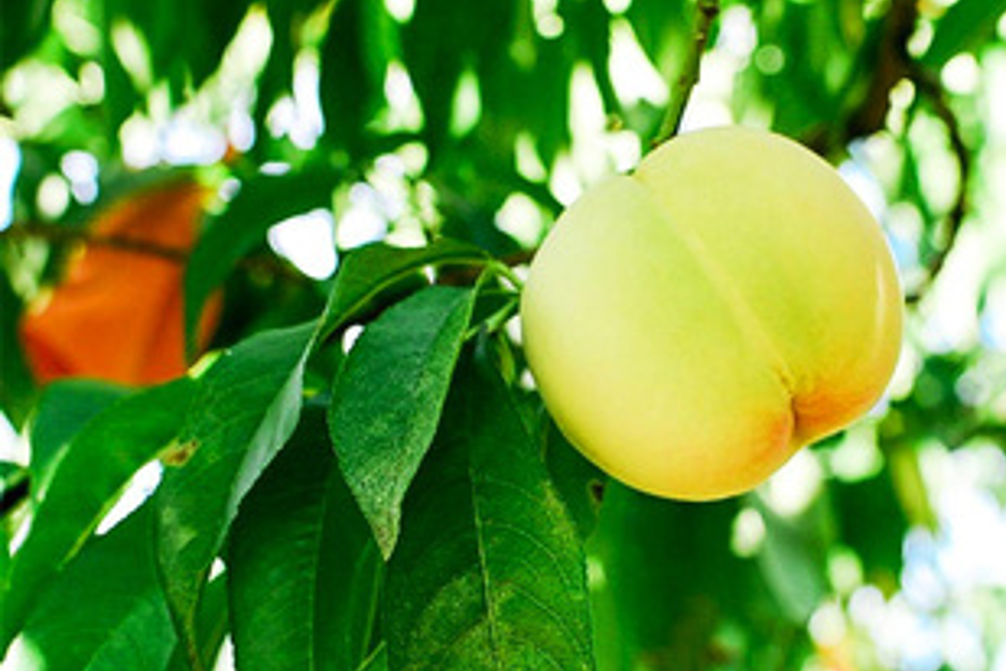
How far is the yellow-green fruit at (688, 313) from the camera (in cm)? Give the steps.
Edge pixels: (554, 421), (870, 210)
True size ≈ 6.4 cm
Size in the image = sqrt((870 - 554)^2 + (421 - 210)^2) = 380 px
Focal length ≈ 2330 px
Depth = focal length * true size / size in the image = 2330 * 6.4 / 380 = 39.2 cm
